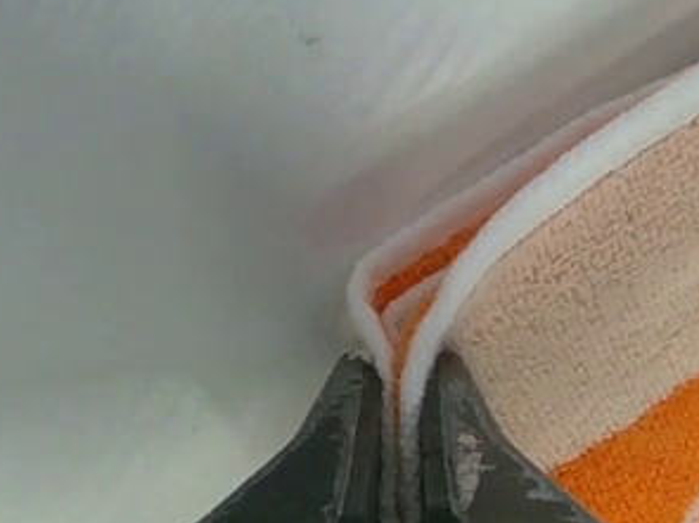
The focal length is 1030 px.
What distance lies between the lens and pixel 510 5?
13.7 cm

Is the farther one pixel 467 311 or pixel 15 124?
pixel 467 311

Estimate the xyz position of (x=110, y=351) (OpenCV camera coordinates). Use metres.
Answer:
(-0.031, 0.012, 0.135)

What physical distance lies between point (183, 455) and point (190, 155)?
4.7 centimetres

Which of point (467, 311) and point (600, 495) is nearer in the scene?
point (467, 311)

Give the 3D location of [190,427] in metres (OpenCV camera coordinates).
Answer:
(-0.022, 0.023, 0.147)

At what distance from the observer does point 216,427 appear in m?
0.149

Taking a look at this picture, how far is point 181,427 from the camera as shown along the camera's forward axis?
0.479ft

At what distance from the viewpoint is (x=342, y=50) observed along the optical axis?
12.9 cm

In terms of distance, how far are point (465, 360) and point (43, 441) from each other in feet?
0.188

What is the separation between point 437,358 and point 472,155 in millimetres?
30

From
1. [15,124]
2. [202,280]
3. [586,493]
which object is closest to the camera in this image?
[15,124]

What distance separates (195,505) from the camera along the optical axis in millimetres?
154

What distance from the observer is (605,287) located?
0.150m

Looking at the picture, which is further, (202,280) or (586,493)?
(586,493)

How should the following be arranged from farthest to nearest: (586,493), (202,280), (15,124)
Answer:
(586,493)
(202,280)
(15,124)

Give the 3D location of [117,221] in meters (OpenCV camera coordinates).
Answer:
(-0.028, -0.005, 0.127)

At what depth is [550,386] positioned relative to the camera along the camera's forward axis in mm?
153

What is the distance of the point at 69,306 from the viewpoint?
5.08 inches

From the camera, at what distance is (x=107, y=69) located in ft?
0.384

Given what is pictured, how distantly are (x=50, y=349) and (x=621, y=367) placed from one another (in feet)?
0.278

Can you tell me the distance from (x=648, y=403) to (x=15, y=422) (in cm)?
9.6

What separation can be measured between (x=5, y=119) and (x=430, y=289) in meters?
0.059
